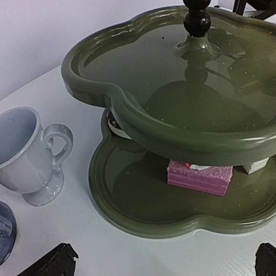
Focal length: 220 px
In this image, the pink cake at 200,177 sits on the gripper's right.
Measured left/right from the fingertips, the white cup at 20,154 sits 12.8 cm left.
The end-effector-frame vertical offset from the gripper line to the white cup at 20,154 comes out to 1.3 cm up.
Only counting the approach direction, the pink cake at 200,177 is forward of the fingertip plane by 12.1 cm.
